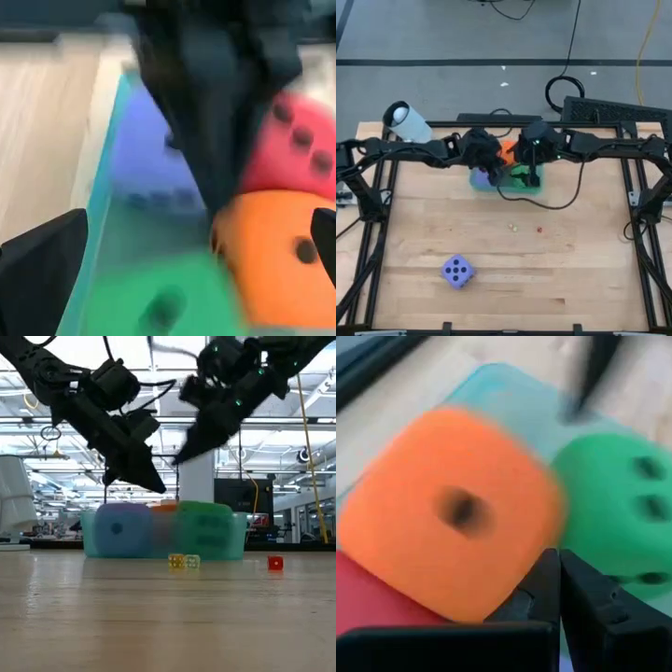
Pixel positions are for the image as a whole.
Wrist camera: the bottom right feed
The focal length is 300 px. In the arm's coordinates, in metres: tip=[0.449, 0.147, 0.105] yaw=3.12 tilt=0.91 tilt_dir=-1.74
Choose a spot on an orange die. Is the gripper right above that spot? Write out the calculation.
Orange die: at (453, 513)
Going straight down, the gripper lands at: (517, 616)
Offset right in the picture ~ -0.042 m
Offset up in the picture ~ 0.024 m
Picture right, in the arm's axes = (cos(yaw), sin(yaw)) = (cos(3.12), sin(3.12)) = (-1.000, 0.022)
Picture up, in the arm's axes = (-sin(yaw), cos(yaw)) = (-0.022, -1.000)
Move = offset right * picture right + offset up * picture up = -0.042 * (-1.000, 0.022) + 0.024 * (-0.022, -1.000) = (0.041, -0.025) m
Goal = tip + move = (0.449, 0.147) + (0.041, -0.025) = (0.490, 0.122) m
Distance to move = sqrt(0.041**2 + (-0.025)**2) = 0.048 m
Lined up (within 0.02 m)? 0.048 >= 0.02, so no
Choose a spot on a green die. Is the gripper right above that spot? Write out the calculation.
Green die: at (638, 513)
Going straight down, the gripper lands at: (517, 616)
Offset right in the picture ~ 0.043 m
Offset up in the picture ~ 0.031 m
Picture right, in the arm's axes = (cos(yaw), sin(yaw)) = (cos(3.12), sin(3.12)) = (-1.000, 0.022)
Picture up, in the arm's axes = (-sin(yaw), cos(yaw)) = (-0.022, -1.000)
Move = offset right * picture right + offset up * picture up = 0.043 * (-1.000, 0.022) + 0.031 * (-0.022, -1.000) = (-0.044, -0.030) m
Goal = tip + move = (0.449, 0.147) + (-0.044, -0.030) = (0.405, 0.117) m
Distance to move = sqrt((-0.044)**2 + (-0.030)**2) = 0.053 m
Lined up (within 0.02 m)? 0.053 >= 0.02, so no
